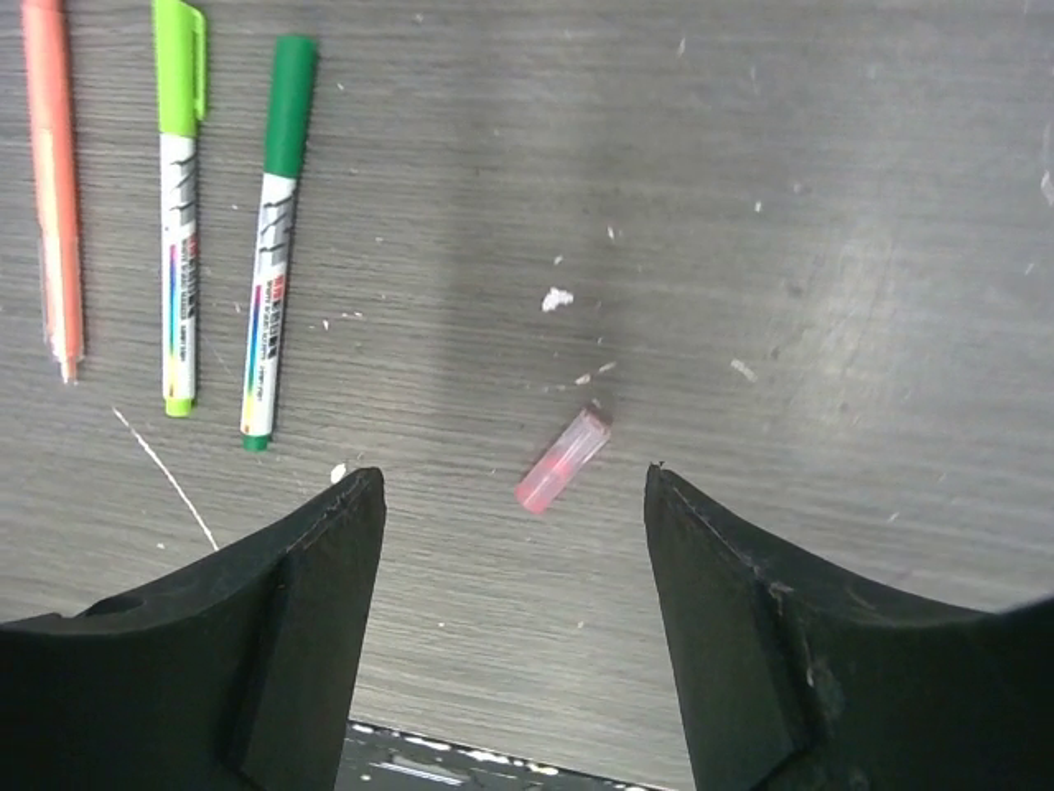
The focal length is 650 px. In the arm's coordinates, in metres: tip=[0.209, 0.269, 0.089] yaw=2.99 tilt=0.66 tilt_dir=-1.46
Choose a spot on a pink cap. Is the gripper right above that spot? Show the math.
Pink cap: at (587, 435)
Spot straight below the gripper: (556, 404)
Gap right in the picture ≈ 0.011 m
Gap up in the picture ≈ -0.011 m
Picture right, in the arm's axes = (cos(yaw), sin(yaw)) = (cos(2.99), sin(2.99)) = (-0.989, 0.151)
Picture up, in the arm's axes = (-sin(yaw), cos(yaw)) = (-0.151, -0.989)
Move = gap right * picture right + gap up * picture up = 0.011 * (-0.989, 0.151) + (-0.011) * (-0.151, -0.989) = (-0.009, 0.013) m
New position = tip + move = (0.209, 0.269) + (-0.009, 0.013) = (0.200, 0.282) m
Distance to move = sqrt((-0.009)^2 + 0.013^2) = 0.016 m
Lined up (within 0.02 m)? 0.016 < 0.02, so yes
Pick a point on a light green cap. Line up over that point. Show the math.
Light green cap: at (177, 407)
Spot straight below the gripper: (556, 404)
Gap right in the picture ≈ -0.142 m
Gap up in the picture ≈ -0.006 m
Picture right, in the arm's axes = (cos(yaw), sin(yaw)) = (cos(2.99), sin(2.99)) = (-0.989, 0.151)
Picture up, in the arm's axes = (-sin(yaw), cos(yaw)) = (-0.151, -0.989)
Move = gap right * picture right + gap up * picture up = -0.142 * (-0.989, 0.151) + (-0.006) * (-0.151, -0.989) = (0.141, -0.016) m
New position = tip + move = (0.209, 0.269) + (0.141, -0.016) = (0.350, 0.253) m
Distance to move = sqrt(0.141^2 + (-0.016)^2) = 0.142 m
Already lined up (within 0.02 m)? 0.142 >= 0.02, so no
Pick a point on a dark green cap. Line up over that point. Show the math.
Dark green cap: at (293, 50)
Spot straight below the gripper: (556, 404)
Gap right in the picture ≈ -0.081 m
Gap up in the picture ≈ 0.111 m
Picture right, in the arm's axes = (cos(yaw), sin(yaw)) = (cos(2.99), sin(2.99)) = (-0.989, 0.151)
Picture up, in the arm's axes = (-sin(yaw), cos(yaw)) = (-0.151, -0.989)
Move = gap right * picture right + gap up * picture up = -0.081 * (-0.989, 0.151) + 0.111 * (-0.151, -0.989) = (0.063, -0.122) m
New position = tip + move = (0.209, 0.269) + (0.063, -0.122) = (0.272, 0.147) m
Distance to move = sqrt(0.063^2 + (-0.122)^2) = 0.137 m
Already lined up (within 0.02 m)? 0.137 >= 0.02, so no
